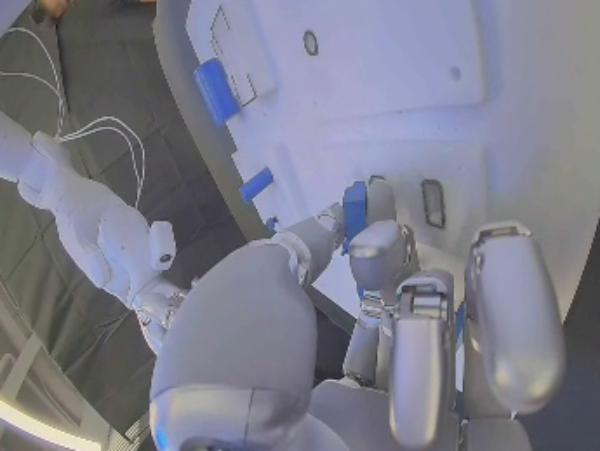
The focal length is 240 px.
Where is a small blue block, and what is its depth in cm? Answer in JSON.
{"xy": [213, 82], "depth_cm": 21.3}
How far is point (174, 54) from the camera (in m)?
0.344
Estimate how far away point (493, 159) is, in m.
0.084
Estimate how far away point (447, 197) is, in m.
0.107
